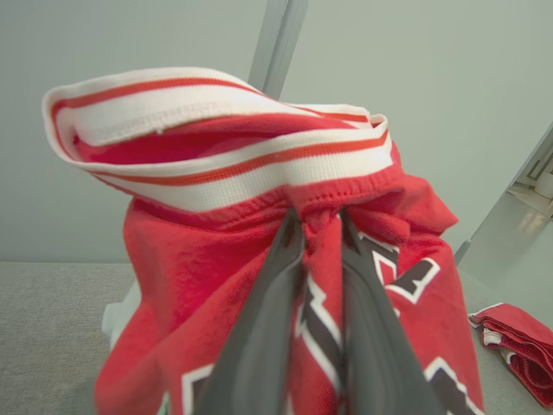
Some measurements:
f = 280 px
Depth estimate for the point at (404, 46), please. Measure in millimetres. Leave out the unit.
592

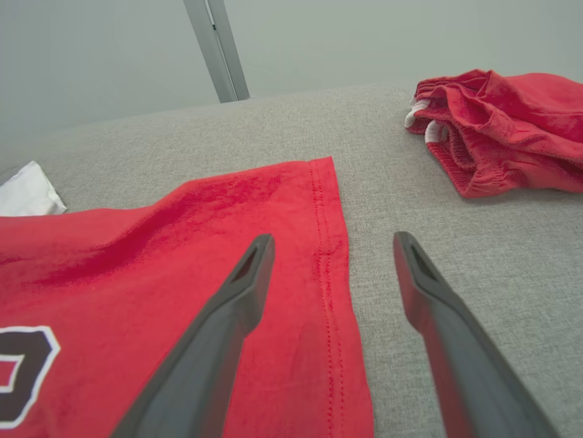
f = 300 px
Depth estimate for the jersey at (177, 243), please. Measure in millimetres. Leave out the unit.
197

